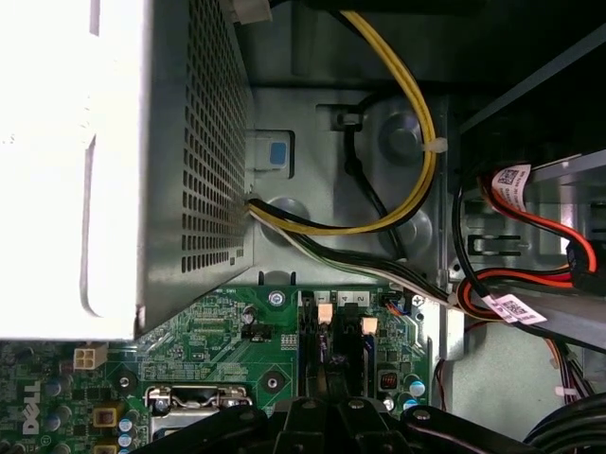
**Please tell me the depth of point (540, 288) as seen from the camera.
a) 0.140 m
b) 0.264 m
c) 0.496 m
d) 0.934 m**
a)

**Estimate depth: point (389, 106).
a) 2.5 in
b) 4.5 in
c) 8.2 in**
c)

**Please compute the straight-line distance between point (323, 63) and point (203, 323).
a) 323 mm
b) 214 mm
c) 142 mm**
c)

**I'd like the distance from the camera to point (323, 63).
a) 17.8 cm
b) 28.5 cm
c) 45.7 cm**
a)

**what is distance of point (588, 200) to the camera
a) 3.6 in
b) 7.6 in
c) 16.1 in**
b)

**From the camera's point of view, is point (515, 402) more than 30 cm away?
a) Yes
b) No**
b)

